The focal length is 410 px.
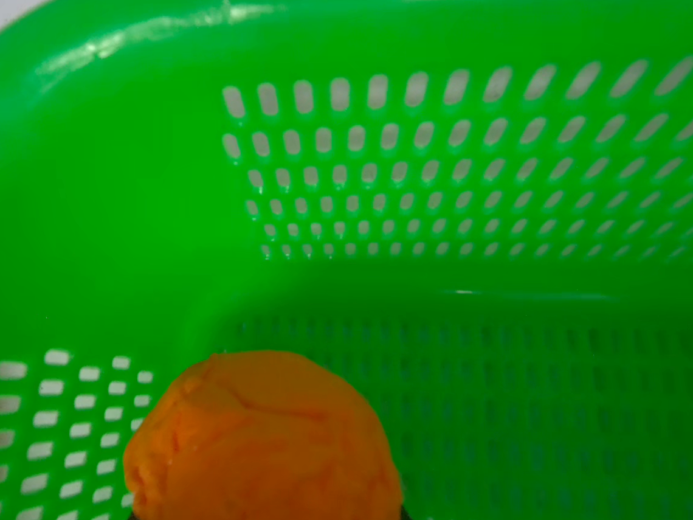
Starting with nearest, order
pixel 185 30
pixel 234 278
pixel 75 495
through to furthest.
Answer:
pixel 185 30
pixel 75 495
pixel 234 278

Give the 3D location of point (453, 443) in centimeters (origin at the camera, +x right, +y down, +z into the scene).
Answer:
(3.4, 5.7, 14.2)

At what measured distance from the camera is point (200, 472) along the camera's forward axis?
6.7 centimetres

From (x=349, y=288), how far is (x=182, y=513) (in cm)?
9.7

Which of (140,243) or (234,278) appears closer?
(140,243)

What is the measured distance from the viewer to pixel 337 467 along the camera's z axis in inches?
2.83

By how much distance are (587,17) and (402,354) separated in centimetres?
10.0

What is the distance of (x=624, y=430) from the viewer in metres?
0.146

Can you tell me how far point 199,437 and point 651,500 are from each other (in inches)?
5.59

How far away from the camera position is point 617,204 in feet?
0.392

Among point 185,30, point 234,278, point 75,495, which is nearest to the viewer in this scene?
point 185,30

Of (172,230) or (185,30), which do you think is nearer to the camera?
(185,30)

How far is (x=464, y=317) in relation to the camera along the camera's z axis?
152 millimetres

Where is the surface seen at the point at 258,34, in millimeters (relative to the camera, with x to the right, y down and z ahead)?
(-16, -38, 75)

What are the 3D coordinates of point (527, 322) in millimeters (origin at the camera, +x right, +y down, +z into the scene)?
(59, 21, 153)

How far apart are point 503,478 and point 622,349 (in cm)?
5.6

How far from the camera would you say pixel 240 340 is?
148mm

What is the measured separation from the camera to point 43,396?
0.088 meters

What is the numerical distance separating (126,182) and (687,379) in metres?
0.177

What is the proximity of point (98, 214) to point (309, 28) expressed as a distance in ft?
0.204

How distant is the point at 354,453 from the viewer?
7.5 centimetres

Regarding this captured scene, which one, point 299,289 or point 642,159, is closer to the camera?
point 642,159

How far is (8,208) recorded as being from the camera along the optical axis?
0.075 meters
